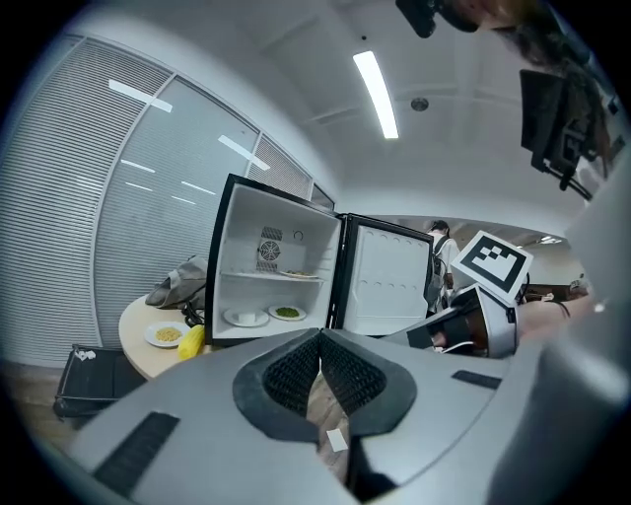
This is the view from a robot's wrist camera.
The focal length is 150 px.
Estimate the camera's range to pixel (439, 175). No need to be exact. 2.05 m, roughly.
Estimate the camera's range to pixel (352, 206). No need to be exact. 2.99 m, roughly.
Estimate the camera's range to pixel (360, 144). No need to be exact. 2.66 m, roughly.
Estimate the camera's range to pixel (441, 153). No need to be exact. 1.99 m, roughly.
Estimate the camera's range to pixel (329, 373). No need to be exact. 0.09 m, roughly.
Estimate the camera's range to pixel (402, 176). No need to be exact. 2.44 m, roughly.
